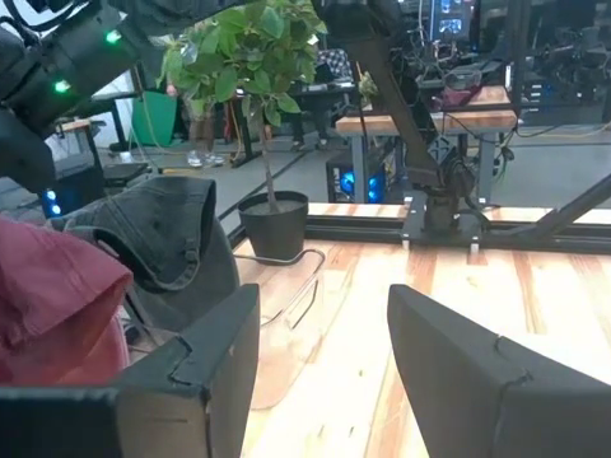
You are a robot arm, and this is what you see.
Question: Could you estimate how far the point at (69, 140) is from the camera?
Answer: 349.3 cm

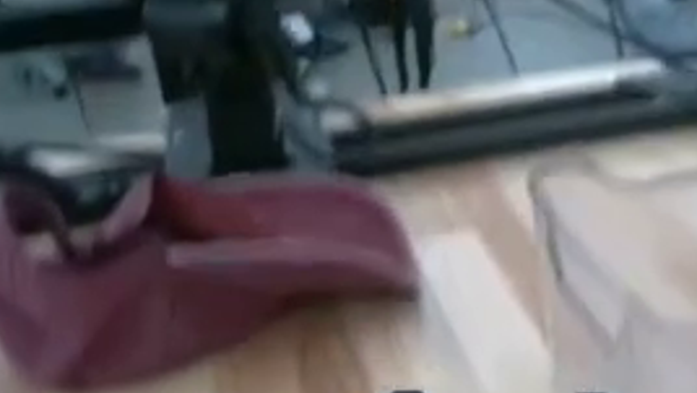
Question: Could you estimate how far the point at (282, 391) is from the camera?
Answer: 43.0 cm

